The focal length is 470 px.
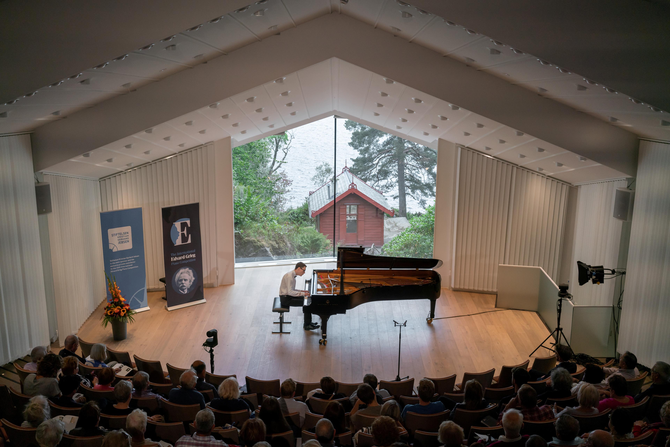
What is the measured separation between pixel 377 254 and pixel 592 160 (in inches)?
335

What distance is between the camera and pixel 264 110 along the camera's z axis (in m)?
8.92

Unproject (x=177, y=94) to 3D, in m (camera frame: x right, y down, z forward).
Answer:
(-2.27, -1.87, 6.79)

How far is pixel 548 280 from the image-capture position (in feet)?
27.7

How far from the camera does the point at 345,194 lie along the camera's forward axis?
14.1m

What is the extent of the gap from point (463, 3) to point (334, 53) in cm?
273

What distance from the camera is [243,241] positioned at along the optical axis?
14820 millimetres

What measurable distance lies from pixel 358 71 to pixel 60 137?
15.0 feet

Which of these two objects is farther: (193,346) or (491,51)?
(193,346)

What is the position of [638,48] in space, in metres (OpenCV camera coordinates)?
(2.81, -1.62, 4.33)

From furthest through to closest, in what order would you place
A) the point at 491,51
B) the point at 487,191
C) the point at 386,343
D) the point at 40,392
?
the point at 487,191 → the point at 386,343 → the point at 491,51 → the point at 40,392

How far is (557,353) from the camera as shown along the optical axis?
5.52m

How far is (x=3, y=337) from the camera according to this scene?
632cm

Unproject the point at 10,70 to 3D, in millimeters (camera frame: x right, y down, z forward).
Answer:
(-3114, -1464, 4496)

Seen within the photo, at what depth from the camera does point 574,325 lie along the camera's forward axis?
7121mm

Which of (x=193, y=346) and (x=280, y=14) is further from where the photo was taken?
(x=193, y=346)

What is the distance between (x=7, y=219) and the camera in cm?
633

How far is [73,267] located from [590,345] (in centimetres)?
858

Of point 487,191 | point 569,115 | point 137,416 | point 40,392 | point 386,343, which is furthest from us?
point 487,191

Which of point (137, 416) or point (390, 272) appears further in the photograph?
point (390, 272)

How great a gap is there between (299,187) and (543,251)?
7.83m

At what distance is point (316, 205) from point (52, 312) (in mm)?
8409

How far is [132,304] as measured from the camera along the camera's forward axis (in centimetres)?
879
